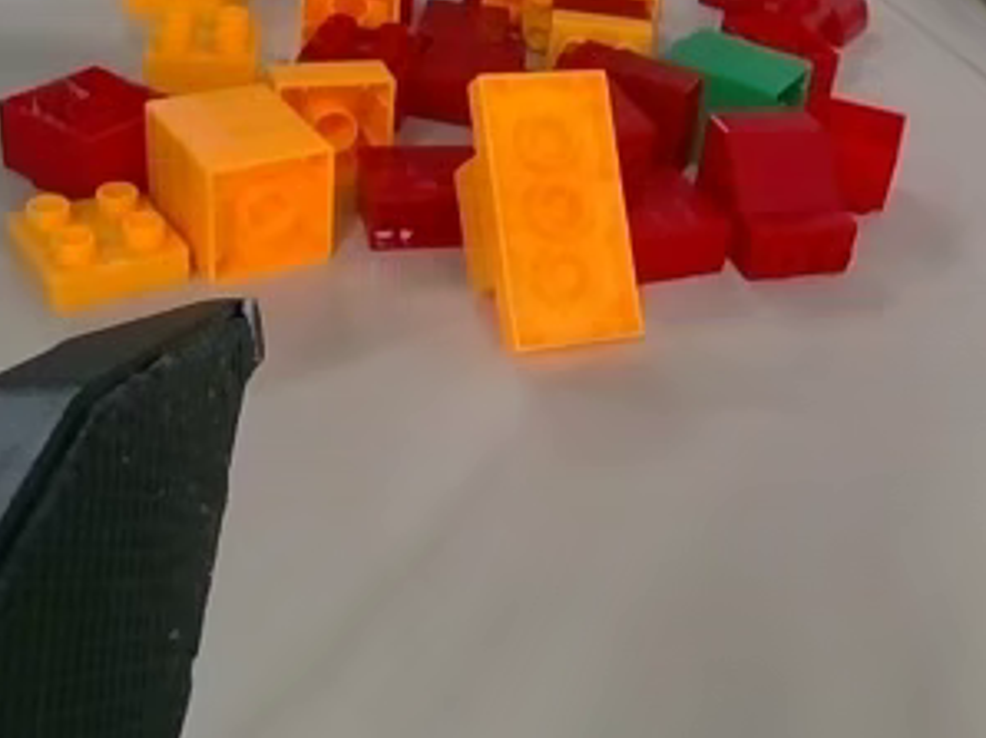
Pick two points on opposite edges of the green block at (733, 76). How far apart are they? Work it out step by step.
Physical span ≈ 4.5 cm
Edges: (662, 51), (802, 102)
Span in pixels = √((802 − 662)² + (102 − 51)²) = 149 px
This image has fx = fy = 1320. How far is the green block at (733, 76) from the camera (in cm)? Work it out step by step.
Depth = focal length × physical span ÷ span in pixels = 1320 × 4.5 ÷ 149 = 39.9 cm
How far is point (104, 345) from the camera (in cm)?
8.6
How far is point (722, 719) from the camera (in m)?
0.222
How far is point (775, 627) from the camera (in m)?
0.243
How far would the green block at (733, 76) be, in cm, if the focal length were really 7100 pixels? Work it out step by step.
Depth = focal length × physical span ÷ span in pixels = 7100 × 4.5 ÷ 149 = 214.4 cm
